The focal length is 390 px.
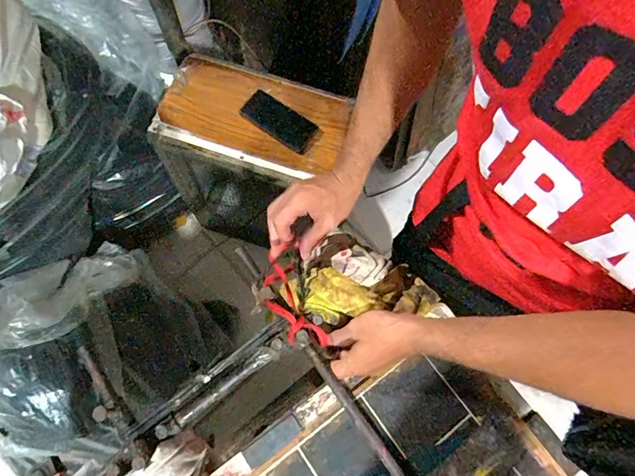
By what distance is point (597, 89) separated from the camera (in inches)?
8.82

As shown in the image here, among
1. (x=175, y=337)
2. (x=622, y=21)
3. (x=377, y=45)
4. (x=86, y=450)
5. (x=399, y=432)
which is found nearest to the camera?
(x=622, y=21)

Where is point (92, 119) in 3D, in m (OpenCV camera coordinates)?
(-0.475, -0.250, 0.784)

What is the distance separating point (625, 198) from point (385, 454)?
36.8 cm

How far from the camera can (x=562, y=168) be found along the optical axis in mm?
268

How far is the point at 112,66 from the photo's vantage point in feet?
3.268

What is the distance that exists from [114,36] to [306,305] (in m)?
0.975

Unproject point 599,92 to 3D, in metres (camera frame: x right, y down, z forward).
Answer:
(0.150, -0.078, 0.224)

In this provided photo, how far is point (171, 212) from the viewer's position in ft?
4.075

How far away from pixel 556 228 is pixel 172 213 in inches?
46.04

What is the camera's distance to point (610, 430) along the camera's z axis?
0.387 meters

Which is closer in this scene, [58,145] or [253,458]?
[253,458]

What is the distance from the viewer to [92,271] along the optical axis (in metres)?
0.897

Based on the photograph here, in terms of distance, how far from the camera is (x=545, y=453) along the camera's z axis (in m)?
0.518

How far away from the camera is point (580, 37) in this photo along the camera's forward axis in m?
0.214

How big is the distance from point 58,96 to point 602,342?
2.857ft

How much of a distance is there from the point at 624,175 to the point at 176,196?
1107 mm

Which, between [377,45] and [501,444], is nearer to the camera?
[377,45]

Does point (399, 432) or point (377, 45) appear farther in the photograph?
point (399, 432)

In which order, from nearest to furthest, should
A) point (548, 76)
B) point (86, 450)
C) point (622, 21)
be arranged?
point (622, 21)
point (548, 76)
point (86, 450)

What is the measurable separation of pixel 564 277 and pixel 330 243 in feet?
1.093

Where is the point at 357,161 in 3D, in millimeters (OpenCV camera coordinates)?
(49, -99, 515)

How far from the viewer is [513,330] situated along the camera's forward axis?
376mm
